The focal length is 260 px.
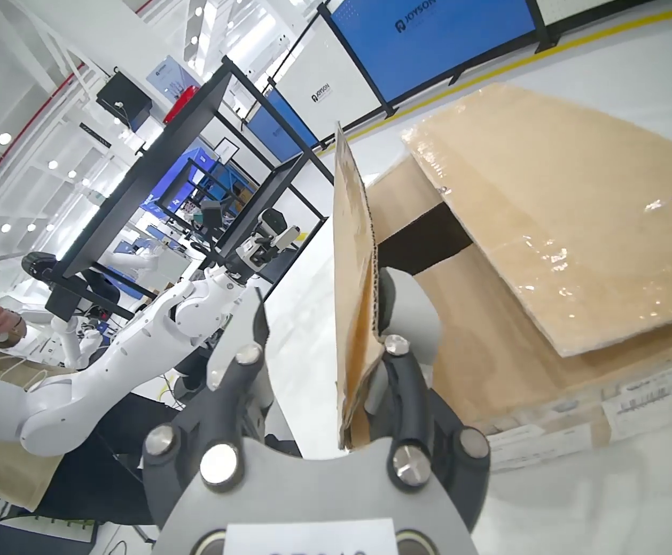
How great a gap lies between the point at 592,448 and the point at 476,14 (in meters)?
2.553

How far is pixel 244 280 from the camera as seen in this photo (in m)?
0.483

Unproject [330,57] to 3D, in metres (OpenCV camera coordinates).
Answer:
(-0.060, -2.183, 2.473)

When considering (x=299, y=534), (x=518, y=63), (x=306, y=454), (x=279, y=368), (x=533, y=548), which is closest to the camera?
(x=299, y=534)

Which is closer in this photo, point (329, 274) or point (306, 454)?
point (306, 454)

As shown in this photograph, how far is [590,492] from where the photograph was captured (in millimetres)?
177

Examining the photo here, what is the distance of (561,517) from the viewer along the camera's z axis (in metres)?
0.180

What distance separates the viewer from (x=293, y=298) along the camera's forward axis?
25.83 inches

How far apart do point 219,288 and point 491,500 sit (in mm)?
458

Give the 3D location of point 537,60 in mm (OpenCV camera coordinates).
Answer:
(1328, -1421, 1571)

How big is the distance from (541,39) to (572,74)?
0.577m

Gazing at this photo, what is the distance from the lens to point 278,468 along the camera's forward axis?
0.063 meters

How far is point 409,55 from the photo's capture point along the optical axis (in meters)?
2.114

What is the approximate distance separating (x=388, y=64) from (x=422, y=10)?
527 mm

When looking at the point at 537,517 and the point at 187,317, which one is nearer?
the point at 537,517

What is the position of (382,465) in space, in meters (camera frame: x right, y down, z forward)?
(0.011, 0.048, 0.064)

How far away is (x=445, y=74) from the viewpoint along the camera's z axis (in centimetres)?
211.2

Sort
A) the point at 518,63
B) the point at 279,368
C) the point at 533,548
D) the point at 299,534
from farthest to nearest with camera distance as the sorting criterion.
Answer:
1. the point at 518,63
2. the point at 279,368
3. the point at 533,548
4. the point at 299,534

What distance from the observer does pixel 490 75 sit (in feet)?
6.027

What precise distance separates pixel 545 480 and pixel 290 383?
382mm

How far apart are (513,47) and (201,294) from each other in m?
2.584

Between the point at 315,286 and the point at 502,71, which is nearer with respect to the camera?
the point at 315,286

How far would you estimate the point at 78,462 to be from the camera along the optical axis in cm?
53.2
